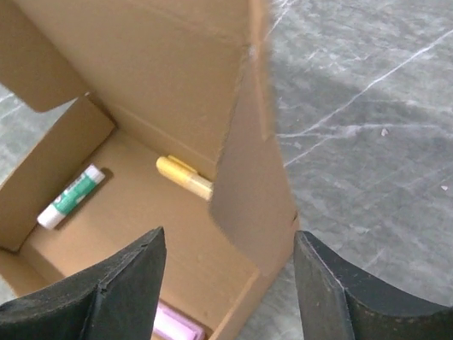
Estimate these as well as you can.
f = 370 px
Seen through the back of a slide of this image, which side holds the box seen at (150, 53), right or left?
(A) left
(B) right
B

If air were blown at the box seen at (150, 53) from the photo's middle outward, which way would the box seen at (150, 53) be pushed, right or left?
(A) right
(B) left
B

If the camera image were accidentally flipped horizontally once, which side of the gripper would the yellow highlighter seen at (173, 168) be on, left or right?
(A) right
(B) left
A

